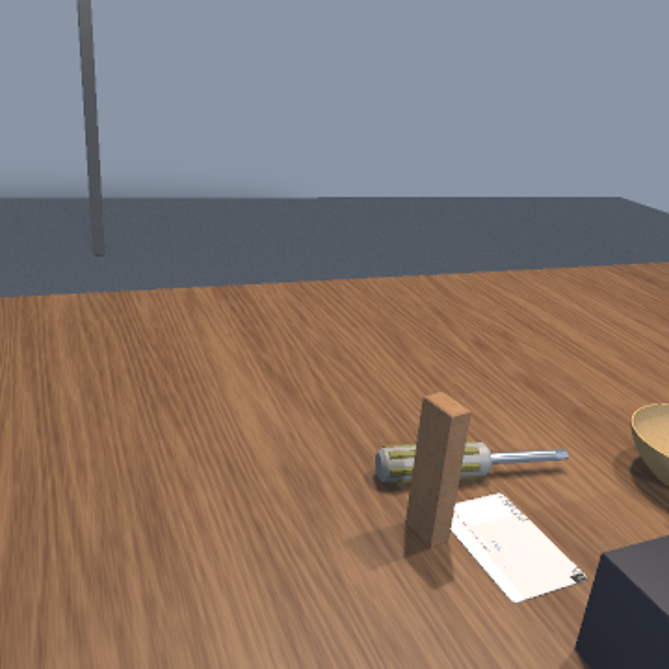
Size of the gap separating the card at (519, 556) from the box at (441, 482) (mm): 6
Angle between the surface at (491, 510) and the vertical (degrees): 90
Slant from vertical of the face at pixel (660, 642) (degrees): 0
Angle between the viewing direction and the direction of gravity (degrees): 67
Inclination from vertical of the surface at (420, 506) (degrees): 0
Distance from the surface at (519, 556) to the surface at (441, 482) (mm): 70
